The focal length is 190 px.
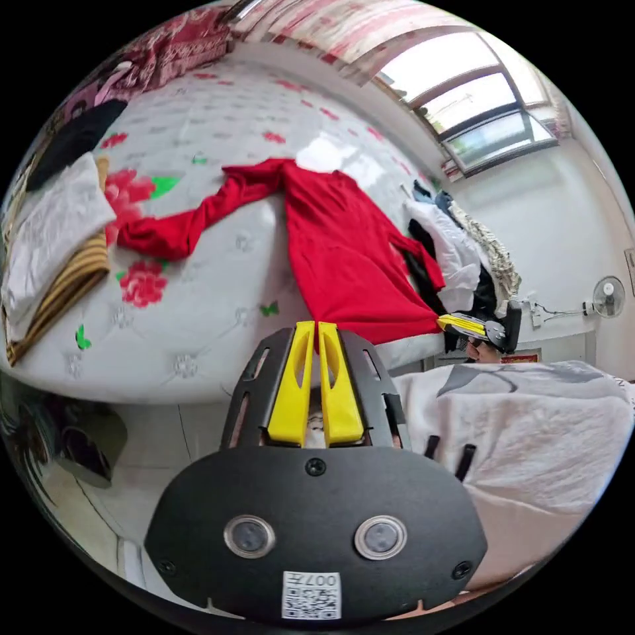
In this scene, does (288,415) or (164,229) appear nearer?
(288,415)

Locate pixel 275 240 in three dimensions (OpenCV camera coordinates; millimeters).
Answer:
(-75, -143, 299)

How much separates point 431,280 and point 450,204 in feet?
1.89

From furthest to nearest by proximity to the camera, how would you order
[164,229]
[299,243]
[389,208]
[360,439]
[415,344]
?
[389,208] → [415,344] → [299,243] → [164,229] → [360,439]

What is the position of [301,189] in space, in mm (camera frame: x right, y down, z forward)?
(-34, -264, 314)

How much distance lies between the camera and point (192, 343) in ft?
0.65

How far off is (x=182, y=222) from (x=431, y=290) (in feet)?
2.16

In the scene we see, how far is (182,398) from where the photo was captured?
0.603ft

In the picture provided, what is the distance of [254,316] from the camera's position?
254mm

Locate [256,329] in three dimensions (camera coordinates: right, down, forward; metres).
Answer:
(-0.086, 0.009, 0.251)

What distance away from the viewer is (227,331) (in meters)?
0.23

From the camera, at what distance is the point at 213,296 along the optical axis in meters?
0.23

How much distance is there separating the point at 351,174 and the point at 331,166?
93 mm

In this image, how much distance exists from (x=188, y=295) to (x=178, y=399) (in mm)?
134

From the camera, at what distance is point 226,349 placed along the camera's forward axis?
221 millimetres

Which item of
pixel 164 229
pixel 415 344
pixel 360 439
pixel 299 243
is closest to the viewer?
pixel 360 439

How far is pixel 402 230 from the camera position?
60.2 centimetres

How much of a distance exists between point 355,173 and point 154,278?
26.22 inches

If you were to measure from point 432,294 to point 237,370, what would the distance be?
60.8cm

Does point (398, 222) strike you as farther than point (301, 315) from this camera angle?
Yes

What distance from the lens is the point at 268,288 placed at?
0.905ft

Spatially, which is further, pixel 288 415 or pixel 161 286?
pixel 161 286

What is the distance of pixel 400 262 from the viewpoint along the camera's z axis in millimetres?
519
